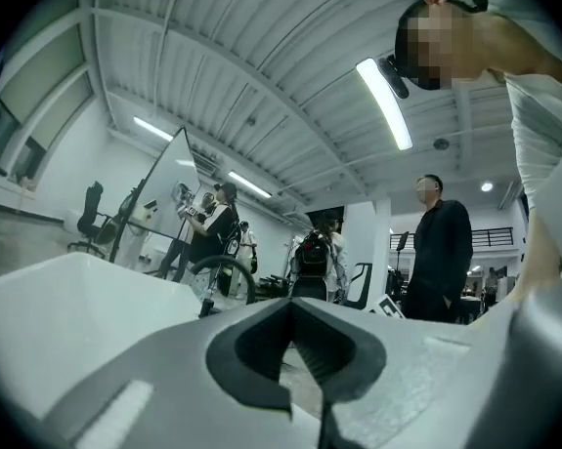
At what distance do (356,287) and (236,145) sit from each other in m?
3.729

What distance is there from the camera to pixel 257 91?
153.3cm

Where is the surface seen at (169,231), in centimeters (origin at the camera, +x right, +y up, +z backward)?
(-127.1, -8.4, -146.8)

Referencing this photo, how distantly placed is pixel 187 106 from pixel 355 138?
2778mm

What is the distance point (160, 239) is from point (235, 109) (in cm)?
299.0

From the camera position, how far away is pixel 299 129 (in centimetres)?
198.1

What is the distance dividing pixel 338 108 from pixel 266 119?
1062mm

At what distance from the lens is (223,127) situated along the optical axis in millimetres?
2235

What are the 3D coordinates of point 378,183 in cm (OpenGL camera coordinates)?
(188.3, 79.0, -246.6)

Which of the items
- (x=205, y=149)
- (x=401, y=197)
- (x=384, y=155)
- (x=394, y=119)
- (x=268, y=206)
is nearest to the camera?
(x=394, y=119)

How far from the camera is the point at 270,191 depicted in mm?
3928

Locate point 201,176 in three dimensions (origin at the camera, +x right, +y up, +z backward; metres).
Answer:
(-2.009, 1.221, -3.406)

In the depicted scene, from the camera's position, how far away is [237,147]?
2709 mm

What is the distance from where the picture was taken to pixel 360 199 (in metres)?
2.749

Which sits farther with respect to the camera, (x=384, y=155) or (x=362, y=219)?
(x=362, y=219)

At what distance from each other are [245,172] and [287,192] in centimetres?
114.0

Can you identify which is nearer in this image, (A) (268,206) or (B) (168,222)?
(B) (168,222)

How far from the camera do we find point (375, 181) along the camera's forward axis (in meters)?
2.479

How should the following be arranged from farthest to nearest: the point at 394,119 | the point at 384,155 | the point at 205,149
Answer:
the point at 205,149 → the point at 384,155 → the point at 394,119

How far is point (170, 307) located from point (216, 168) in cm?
360.5

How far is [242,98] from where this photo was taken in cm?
166.0

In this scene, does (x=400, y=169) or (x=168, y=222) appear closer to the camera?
(x=168, y=222)

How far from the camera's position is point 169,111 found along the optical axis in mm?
1978
